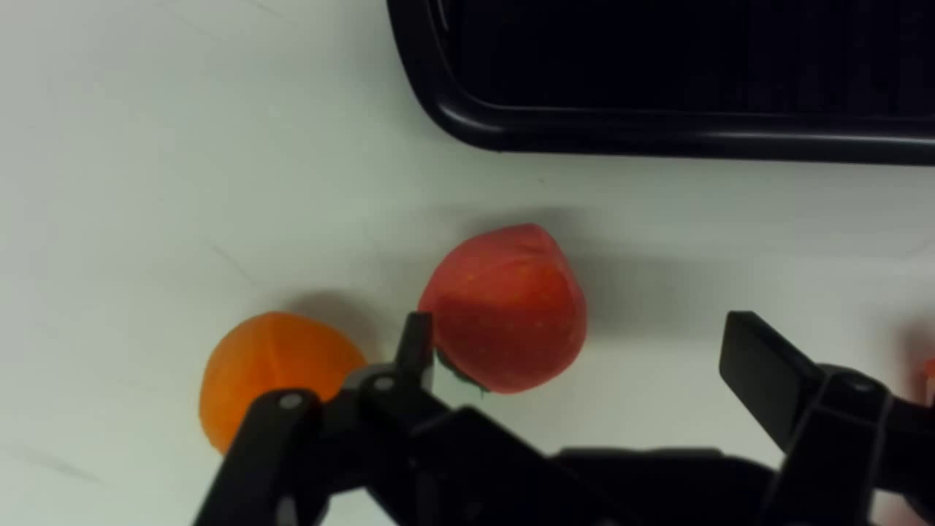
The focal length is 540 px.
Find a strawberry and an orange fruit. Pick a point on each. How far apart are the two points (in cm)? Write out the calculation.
Strawberry: pixel (511, 306), depth ~ 15.9 cm
Orange fruit: pixel (282, 365), depth ~ 17.4 cm
Difference in the image plane ~ 7.6 cm
Depth difference = 17.4 - 15.9 = 1.5 cm
Straight-line distance = sqrt(difference in the image plane**2 + depth difference**2) = sqrt(7.6**2 + 1.5**2) = 7.7 cm
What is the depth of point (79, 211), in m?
0.220
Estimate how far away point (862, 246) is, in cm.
19.7
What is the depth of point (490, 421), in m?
0.096
